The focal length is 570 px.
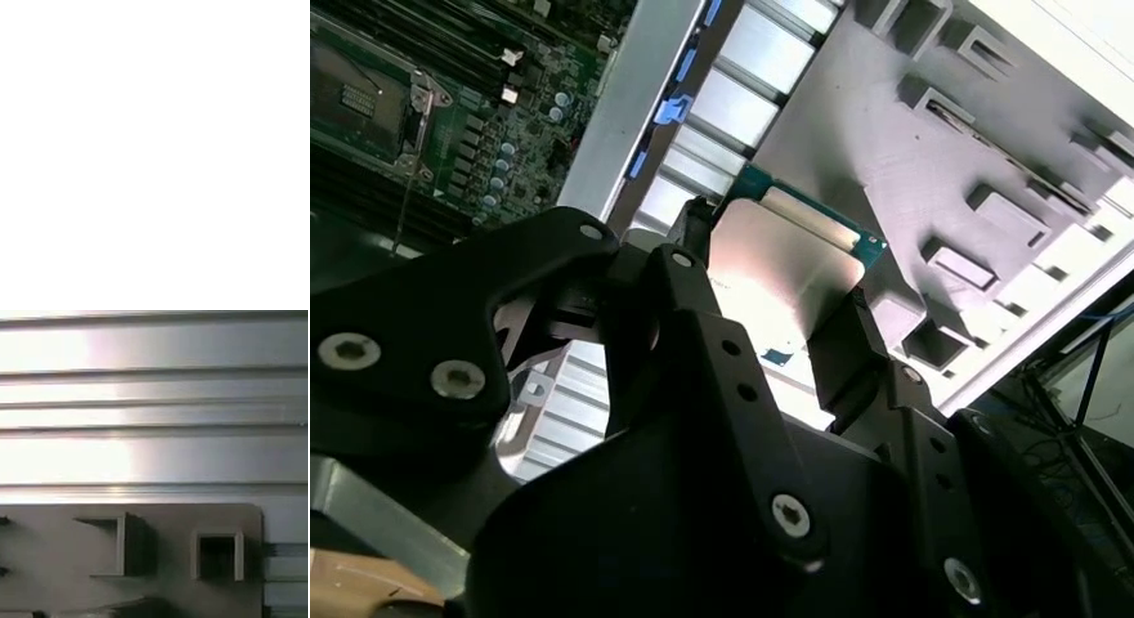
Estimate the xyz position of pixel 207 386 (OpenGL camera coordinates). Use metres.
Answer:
(0.036, 0.051, -0.382)

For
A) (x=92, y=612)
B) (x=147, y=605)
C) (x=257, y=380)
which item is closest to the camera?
(x=92, y=612)

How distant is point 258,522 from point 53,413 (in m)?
0.160

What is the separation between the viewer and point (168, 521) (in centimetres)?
36.7

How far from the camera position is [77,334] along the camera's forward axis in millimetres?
410

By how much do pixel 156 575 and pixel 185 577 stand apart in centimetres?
1.9

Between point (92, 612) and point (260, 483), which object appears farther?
point (260, 483)

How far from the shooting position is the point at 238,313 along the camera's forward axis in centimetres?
38.5

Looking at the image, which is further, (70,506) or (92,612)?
(70,506)

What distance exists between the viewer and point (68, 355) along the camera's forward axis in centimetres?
40.9

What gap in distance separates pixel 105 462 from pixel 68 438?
32 millimetres

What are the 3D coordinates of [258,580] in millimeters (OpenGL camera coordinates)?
(65, -73, -347)

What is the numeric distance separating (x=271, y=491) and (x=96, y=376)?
0.143 metres

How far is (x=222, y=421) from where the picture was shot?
1.232 feet

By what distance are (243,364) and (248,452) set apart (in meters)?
0.059

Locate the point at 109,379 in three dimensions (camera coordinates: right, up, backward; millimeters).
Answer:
(-29, 57, -399)

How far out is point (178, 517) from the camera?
36.6cm

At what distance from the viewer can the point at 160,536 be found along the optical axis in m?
0.366

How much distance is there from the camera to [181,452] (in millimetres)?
379

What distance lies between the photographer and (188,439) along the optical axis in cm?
37.9

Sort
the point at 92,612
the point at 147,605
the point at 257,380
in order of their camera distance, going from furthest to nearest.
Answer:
the point at 257,380, the point at 147,605, the point at 92,612

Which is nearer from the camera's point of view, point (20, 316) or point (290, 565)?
point (290, 565)
